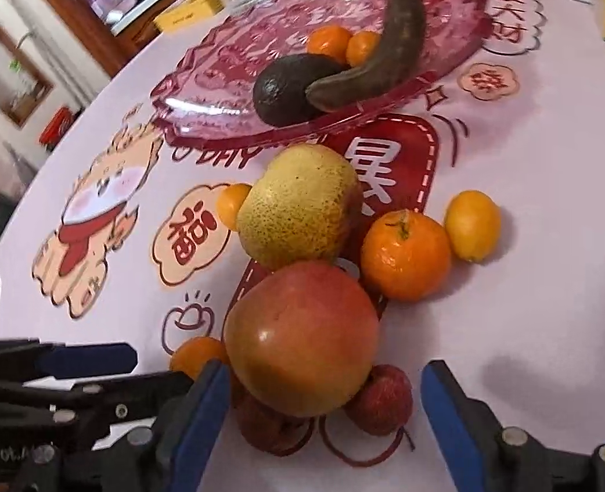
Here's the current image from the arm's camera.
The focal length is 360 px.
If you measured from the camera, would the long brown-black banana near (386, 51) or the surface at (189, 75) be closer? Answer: the long brown-black banana near (386, 51)
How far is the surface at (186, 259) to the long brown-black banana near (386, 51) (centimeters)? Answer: 21.8 cm
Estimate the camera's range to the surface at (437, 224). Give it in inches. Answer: 6.4 in
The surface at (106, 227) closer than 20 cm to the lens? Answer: no
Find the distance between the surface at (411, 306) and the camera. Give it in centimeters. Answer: 17.7 cm
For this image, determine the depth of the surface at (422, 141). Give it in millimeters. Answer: 230 mm
